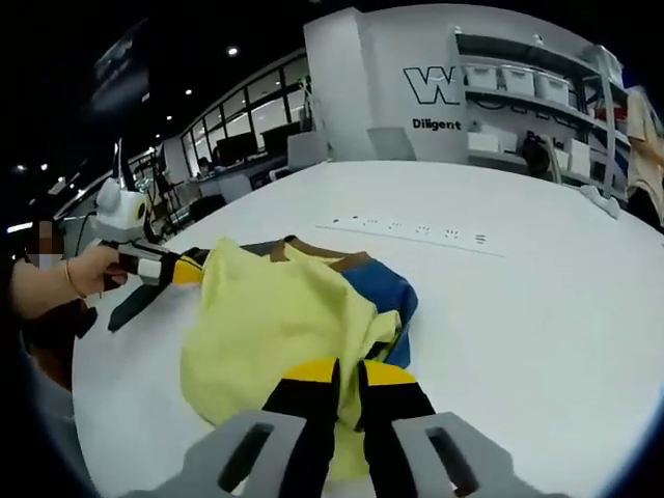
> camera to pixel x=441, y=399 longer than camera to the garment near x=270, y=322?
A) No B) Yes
A
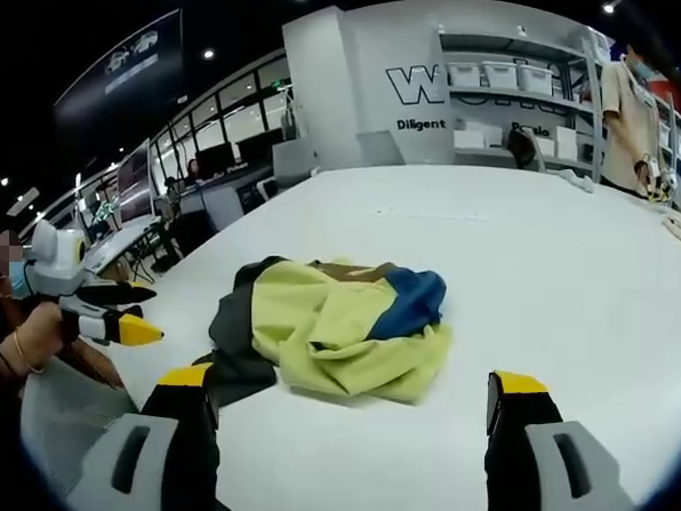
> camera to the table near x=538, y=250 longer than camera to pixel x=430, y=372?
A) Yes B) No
A
